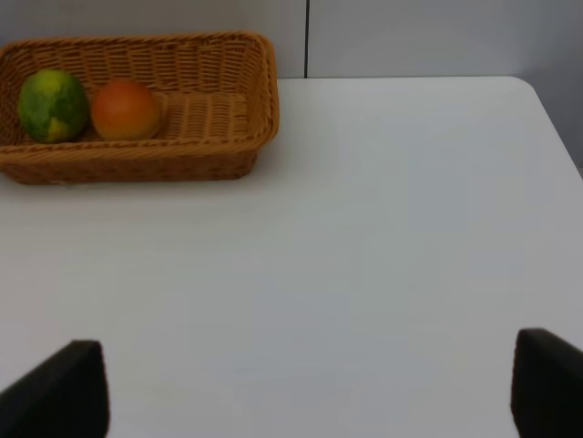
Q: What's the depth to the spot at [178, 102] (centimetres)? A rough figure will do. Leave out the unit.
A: 63
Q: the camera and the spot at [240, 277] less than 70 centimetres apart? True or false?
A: true
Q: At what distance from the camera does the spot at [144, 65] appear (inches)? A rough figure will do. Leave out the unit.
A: 25
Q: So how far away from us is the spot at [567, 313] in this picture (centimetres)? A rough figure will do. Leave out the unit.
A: 44
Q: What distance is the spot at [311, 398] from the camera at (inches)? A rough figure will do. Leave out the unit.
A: 15
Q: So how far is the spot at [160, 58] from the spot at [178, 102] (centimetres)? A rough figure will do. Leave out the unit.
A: 5
